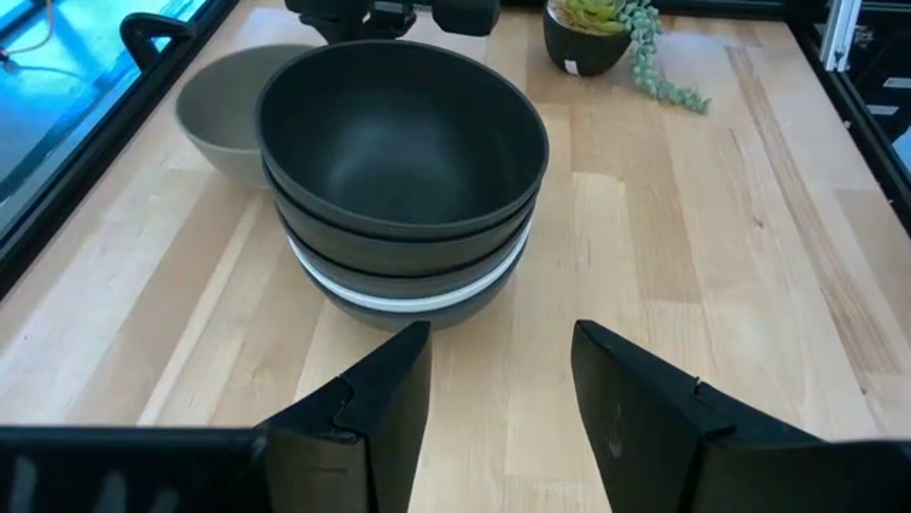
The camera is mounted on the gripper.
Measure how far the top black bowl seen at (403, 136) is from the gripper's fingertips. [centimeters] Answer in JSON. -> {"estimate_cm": 22.1}
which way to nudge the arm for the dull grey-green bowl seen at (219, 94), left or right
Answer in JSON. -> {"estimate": "left"}
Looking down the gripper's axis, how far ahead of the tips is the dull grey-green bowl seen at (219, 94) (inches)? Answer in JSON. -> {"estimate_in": 12.4}
